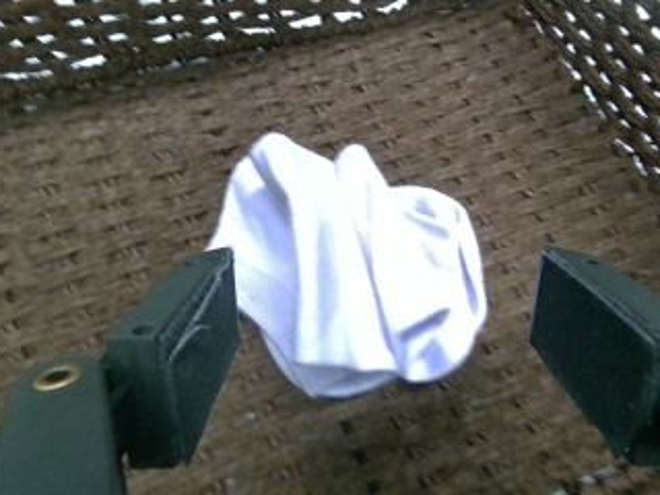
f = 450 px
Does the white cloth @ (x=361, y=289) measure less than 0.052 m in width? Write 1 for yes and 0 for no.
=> 0
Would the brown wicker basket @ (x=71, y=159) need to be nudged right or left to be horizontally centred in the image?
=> right
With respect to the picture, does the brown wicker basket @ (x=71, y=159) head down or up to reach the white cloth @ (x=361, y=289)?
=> down
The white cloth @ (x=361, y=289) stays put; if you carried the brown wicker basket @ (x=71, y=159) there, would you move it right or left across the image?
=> right
